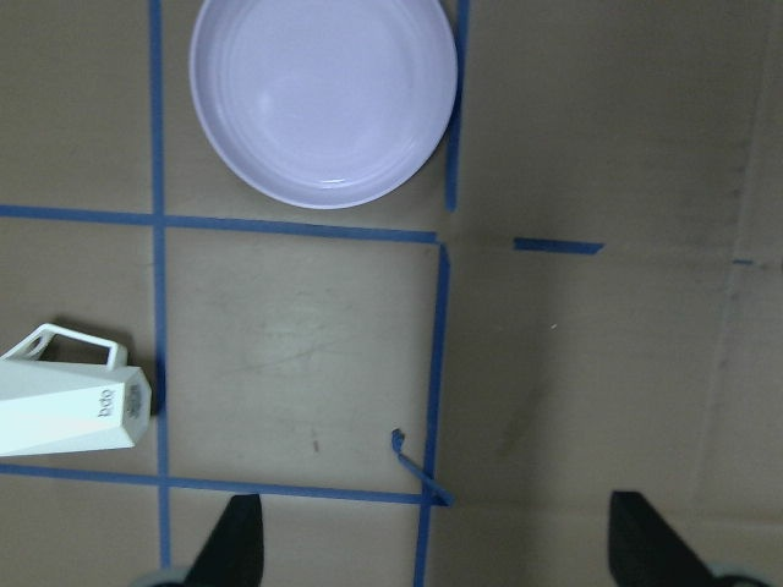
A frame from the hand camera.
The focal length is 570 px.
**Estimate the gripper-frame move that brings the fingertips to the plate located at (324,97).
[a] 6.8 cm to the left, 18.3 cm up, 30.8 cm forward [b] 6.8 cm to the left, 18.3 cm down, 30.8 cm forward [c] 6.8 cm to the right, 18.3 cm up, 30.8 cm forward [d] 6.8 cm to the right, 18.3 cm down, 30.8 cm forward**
a

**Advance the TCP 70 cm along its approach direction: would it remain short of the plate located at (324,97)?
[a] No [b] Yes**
a

